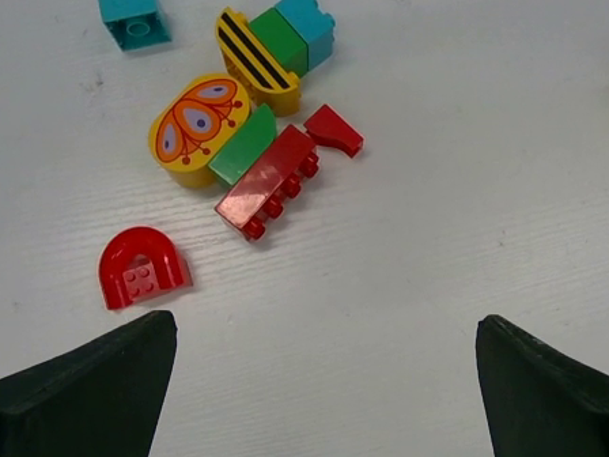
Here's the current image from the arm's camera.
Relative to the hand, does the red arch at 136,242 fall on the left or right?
Left.
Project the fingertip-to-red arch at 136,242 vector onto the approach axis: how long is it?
About 11.3 cm.
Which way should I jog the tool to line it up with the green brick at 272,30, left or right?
Left.
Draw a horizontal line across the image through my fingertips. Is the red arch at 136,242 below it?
No.
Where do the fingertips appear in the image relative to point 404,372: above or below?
Above.
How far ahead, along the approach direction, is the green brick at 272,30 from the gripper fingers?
About 21.0 cm.
